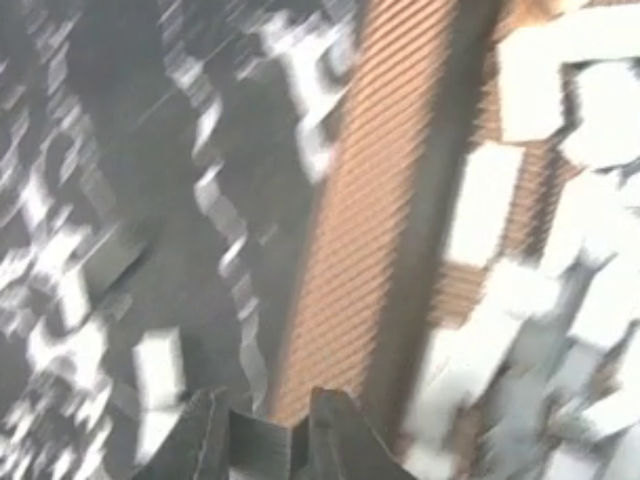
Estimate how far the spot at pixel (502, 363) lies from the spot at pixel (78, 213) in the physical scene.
14.2 cm
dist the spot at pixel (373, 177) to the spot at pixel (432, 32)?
3.5 cm
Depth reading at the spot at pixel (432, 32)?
20.9 cm
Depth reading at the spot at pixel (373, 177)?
21.1 cm
